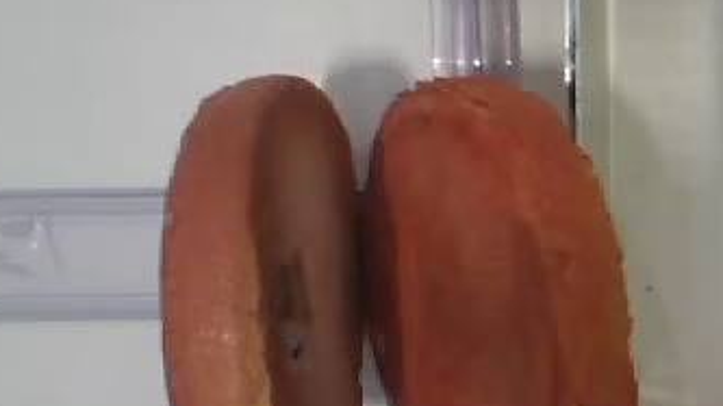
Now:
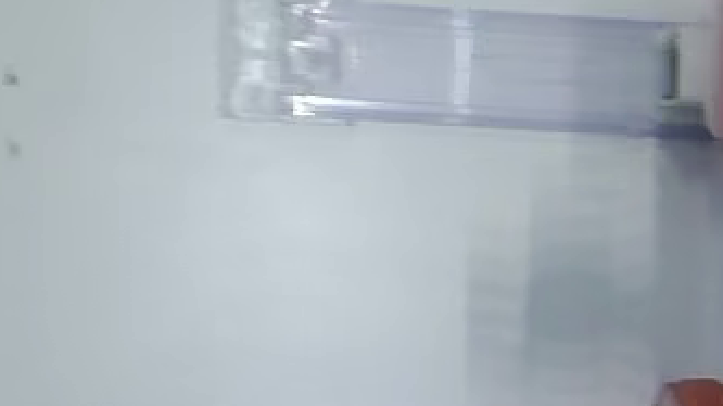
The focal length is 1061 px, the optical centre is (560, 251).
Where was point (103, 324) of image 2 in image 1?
out of view
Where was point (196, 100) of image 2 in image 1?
out of view
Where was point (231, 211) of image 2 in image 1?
out of view
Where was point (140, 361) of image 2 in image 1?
out of view
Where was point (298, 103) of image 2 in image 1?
out of view
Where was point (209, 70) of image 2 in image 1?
out of view
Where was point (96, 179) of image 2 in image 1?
out of view
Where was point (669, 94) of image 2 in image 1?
out of view
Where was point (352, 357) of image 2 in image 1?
out of view
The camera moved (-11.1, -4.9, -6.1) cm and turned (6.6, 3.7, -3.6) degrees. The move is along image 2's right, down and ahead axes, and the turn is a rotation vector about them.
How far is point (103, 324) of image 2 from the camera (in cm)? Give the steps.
In image 1: out of view, so can't triangulate
Estimated depth ≈ 32.5 cm
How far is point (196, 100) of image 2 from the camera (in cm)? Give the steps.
In image 1: out of view, so can't triangulate
Estimated depth ≈ 31.9 cm
